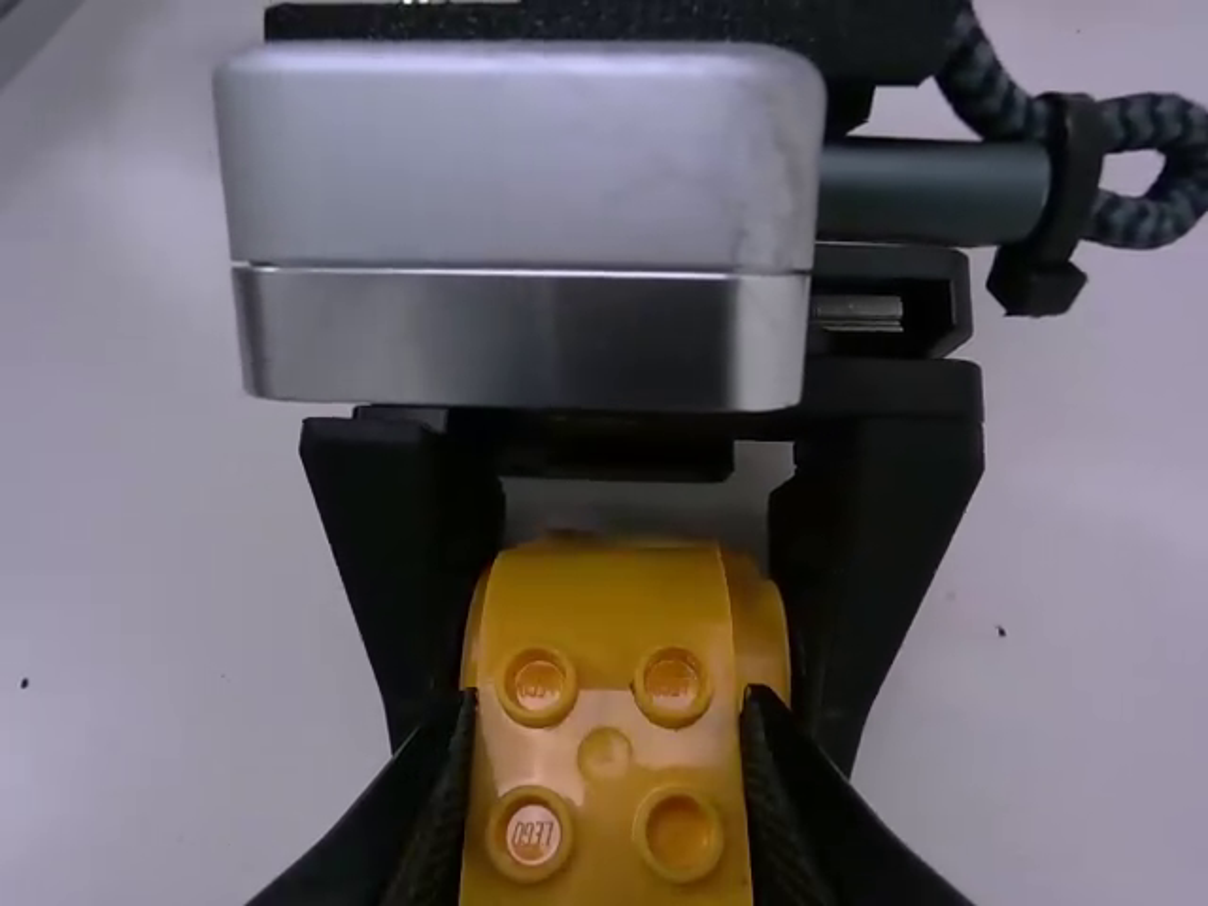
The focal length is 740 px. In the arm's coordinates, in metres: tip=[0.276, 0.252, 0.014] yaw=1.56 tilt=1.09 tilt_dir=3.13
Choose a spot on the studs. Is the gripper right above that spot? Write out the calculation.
Studs: at (672, 686)
Going straight down, the gripper lands at: (611, 733)
Gap right in the image ≈ 0.008 m
Gap up in the image ≈ 0.004 m
Image right, in the arm's axes = (cos(yaw), sin(yaw)) = (cos(1.56), sin(1.56)) = (0.011, 1.000)
Image up, in the arm's axes = (-sin(yaw), cos(yaw)) = (-1.000, 0.011)
Move = gap right * image right + gap up * image up = 0.008 * (0.011, 1.000) + 0.004 * (-1.000, 0.011) = (-0.004, 0.008) m
New position = tip + move = (0.276, 0.252) + (-0.004, 0.008) = (0.272, 0.260) m
Distance to move = sqrt((-0.004)^2 + 0.008^2) = 0.009 m
Lined up (within 0.02 m)? 0.009 < 0.02, so yes
